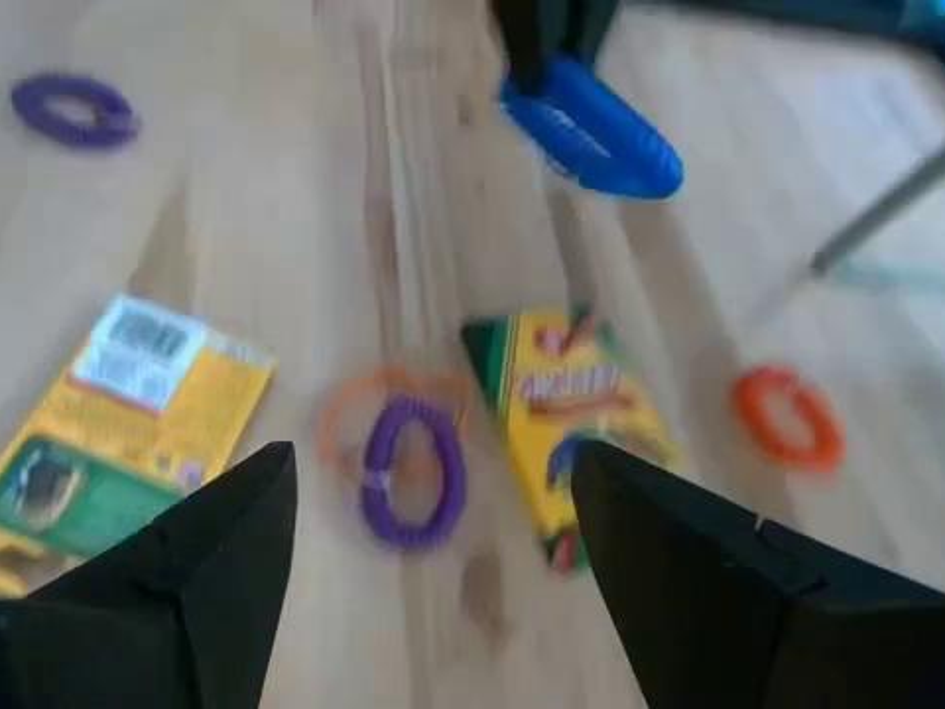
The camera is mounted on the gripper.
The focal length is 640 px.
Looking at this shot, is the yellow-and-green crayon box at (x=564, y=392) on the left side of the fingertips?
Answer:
no
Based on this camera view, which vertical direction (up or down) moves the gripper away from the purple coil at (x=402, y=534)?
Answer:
up
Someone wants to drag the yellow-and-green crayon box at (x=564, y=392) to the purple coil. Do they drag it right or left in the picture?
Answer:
left
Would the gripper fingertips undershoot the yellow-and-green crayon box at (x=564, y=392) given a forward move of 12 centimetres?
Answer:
yes
